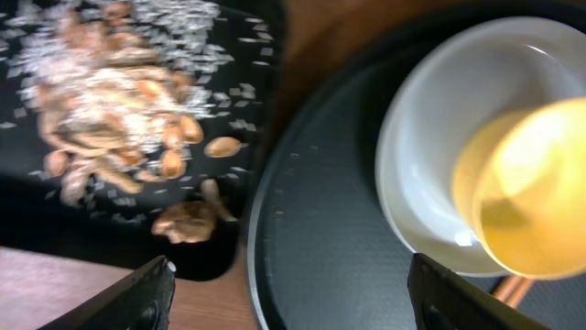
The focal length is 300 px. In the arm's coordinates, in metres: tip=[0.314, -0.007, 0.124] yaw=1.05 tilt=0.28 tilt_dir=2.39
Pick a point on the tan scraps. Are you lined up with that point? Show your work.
Tan scraps: pixel (119, 157)
Spot straight below the gripper: (281, 180)
Offset right in the picture ≈ -0.112 m
Offset up in the picture ≈ 0.018 m
Picture right, in the arm's axes = (cos(yaw), sin(yaw)) = (cos(1.05), sin(1.05)) = (0.498, 0.867)
Picture up, in the arm's axes = (-sin(yaw), cos(yaw)) = (-0.867, 0.498)
Move = offset right · picture right + offset up · picture up = -0.112 · (0.498, 0.867) + 0.018 · (-0.867, 0.498) = (-0.071, -0.088) m
Goal = tip + move = (0.314, -0.007) + (-0.071, -0.088) = (0.243, -0.095) m
Distance to move = √((-0.071)² + (-0.088)²) = 0.113 m
Lined up (within 0.02 m)? 0.113 ≥ 0.02, so no
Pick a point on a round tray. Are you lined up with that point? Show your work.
Round tray: pixel (320, 247)
Spot straight below the gripper: (281, 180)
Offset right in the picture ≈ 0.031 m
Offset up in the picture ≈ -0.056 m
Picture right, in the arm's axes = (cos(yaw), sin(yaw)) = (cos(1.05), sin(1.05)) = (0.498, 0.867)
Picture up, in the arm's axes = (-sin(yaw), cos(yaw)) = (-0.867, 0.498)
Move = offset right · picture right + offset up · picture up = 0.031 · (0.498, 0.867) + (-0.056) · (-0.867, 0.498) = (0.064, -0.001) m
Goal = tip + move = (0.314, -0.007) + (0.064, -0.001) = (0.378, -0.008) m
Distance to move = √(0.064² + (-0.001)²) = 0.064 m
Lined up (within 0.02 m)? 0.064 ≥ 0.02, so no
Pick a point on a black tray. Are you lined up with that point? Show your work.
Black tray: pixel (55, 225)
Spot straight below the gripper: (281, 180)
Offset right in the picture ≈ -0.156 m
Offset up in the picture ≈ -0.028 m
Picture right, in the arm's axes = (cos(yaw), sin(yaw)) = (cos(1.05), sin(1.05)) = (0.498, 0.867)
Picture up, in the arm's axes = (-sin(yaw), cos(yaw)) = (-0.867, 0.498)
Move = offset right · picture right + offset up · picture up = -0.156 · (0.498, 0.867) + (-0.028) · (-0.867, 0.498) = (-0.053, -0.149) m
Goal = tip + move = (0.314, -0.007) + (-0.053, -0.149) = (0.261, -0.156) m
Distance to move = √((-0.053)² + (-0.149)²) = 0.158 m
Lined up (within 0.02 m)? 0.158 ≥ 0.02, so no
